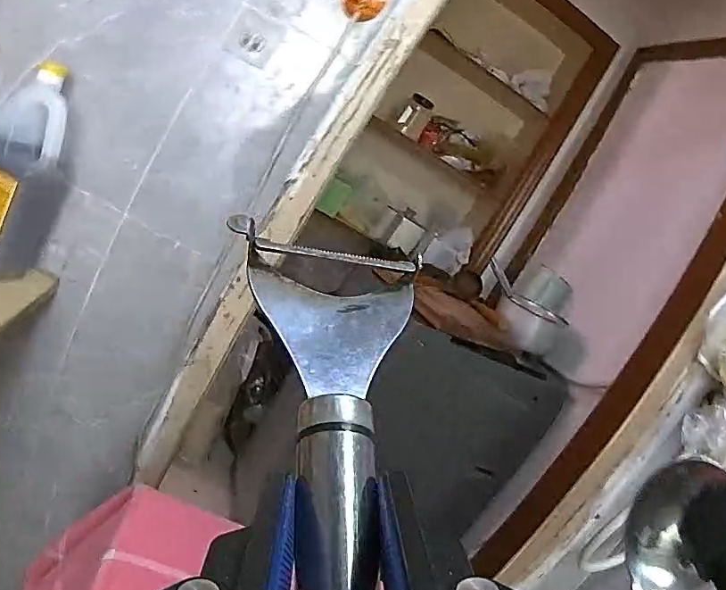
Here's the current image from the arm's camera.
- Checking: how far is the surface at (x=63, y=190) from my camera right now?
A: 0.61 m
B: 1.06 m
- A
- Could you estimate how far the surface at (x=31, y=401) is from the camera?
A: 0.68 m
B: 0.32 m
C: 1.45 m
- A
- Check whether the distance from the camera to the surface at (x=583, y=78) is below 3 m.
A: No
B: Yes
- B
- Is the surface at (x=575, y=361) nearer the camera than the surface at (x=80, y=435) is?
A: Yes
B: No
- B
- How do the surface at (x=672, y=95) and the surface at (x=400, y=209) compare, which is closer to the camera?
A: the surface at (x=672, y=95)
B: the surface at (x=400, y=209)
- A
